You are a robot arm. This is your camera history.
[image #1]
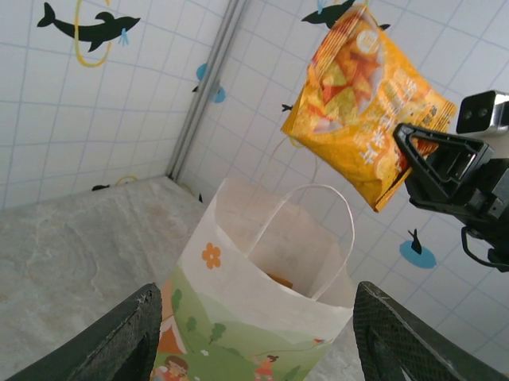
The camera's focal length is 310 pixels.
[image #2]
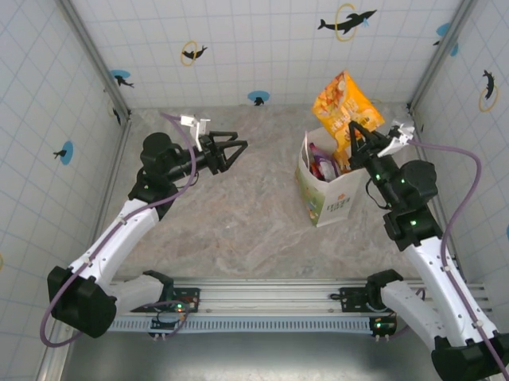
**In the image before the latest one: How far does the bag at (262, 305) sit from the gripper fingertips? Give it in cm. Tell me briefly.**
My estimate: 20 centimetres.

